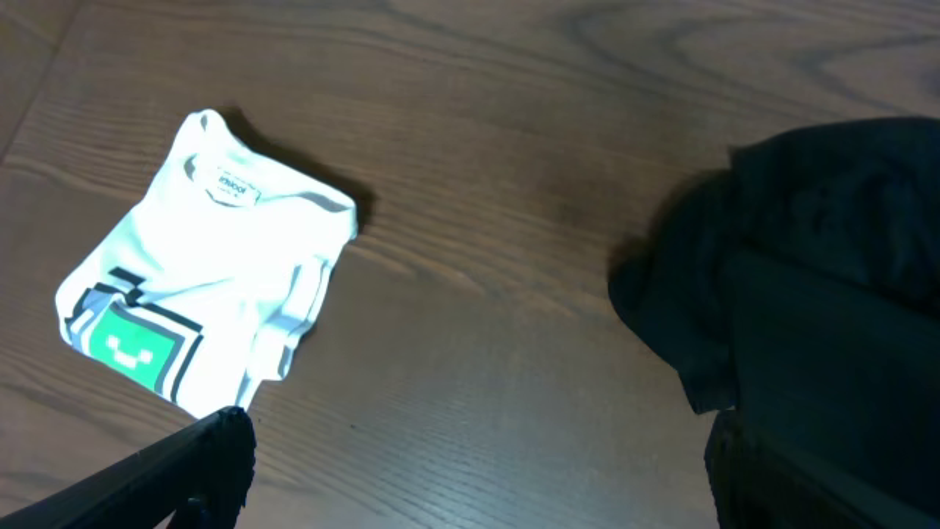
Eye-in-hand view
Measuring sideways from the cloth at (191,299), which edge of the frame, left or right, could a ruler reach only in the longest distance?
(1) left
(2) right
(2) right
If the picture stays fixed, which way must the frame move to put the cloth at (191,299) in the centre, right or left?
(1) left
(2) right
(1) left
